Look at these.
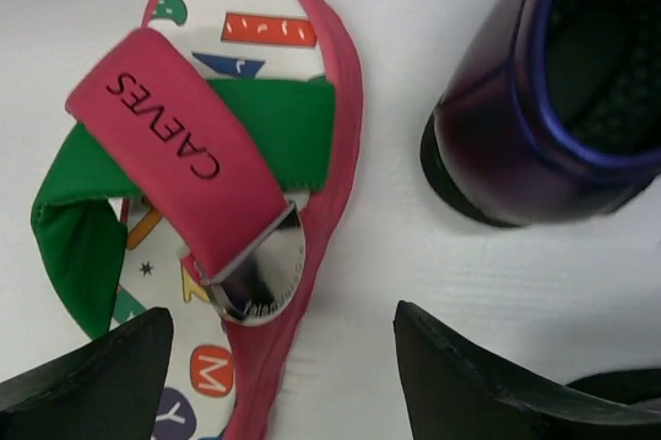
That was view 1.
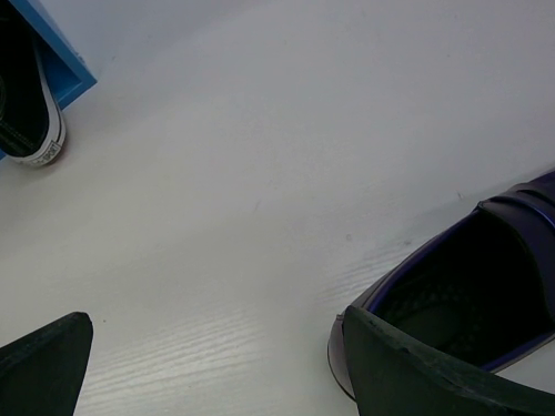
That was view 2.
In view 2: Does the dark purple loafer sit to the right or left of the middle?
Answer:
right
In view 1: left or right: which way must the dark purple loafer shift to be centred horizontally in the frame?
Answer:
left
